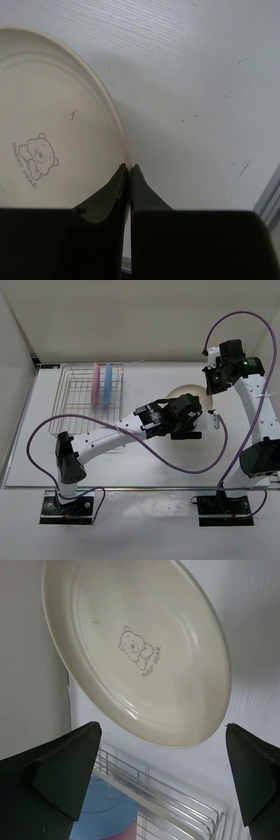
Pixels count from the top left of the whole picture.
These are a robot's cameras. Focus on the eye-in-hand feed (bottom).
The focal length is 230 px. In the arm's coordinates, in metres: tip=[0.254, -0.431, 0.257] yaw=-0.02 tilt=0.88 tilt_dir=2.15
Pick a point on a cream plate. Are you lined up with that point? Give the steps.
Cream plate: pixel (139, 647)
Where the gripper would land if lowered straight down: (200, 712)
Offset right in the image ≈ -0.057 m
Offset up in the image ≈ 0.054 m
Image right, in the arm's axes = (cos(yaw), sin(yaw)) = (cos(-0.02), sin(-0.02)) = (1.000, -0.020)
Image up, in the arm's axes = (-sin(yaw), cos(yaw)) = (0.020, 1.000)
Move = offset right · image right + offset up · image up = -0.057 · (1.000, -0.020) + 0.054 · (0.020, 1.000) = (-0.056, 0.055) m
Goal = tip + move = (0.254, -0.431) + (-0.056, 0.055) = (0.198, -0.376) m
Distance to move = √((-0.056)² + 0.055²) = 0.078 m
Lined up (within 0.02 m)? 0.078 ≥ 0.02, so no
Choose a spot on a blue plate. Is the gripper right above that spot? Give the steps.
Blue plate: pixel (101, 816)
Where the gripper would land if lowered straight down: (200, 712)
Offset right in the image ≈ -0.233 m
Offset up in the image ≈ -0.246 m
Image right, in the arm's axes = (cos(yaw), sin(yaw)) = (cos(-0.02), sin(-0.02)) = (1.000, -0.020)
Image up, in the arm's axes = (-sin(yaw), cos(yaw)) = (0.020, 1.000)
Move = offset right · image right + offset up · image up = -0.233 · (1.000, -0.020) + (-0.246) · (0.020, 1.000) = (-0.238, -0.241) m
Goal = tip + move = (0.254, -0.431) + (-0.238, -0.241) = (0.016, -0.672) m
Distance to move = √((-0.238)² + (-0.241)²) = 0.339 m
Lined up (within 0.02 m)? 0.339 ≥ 0.02, so no
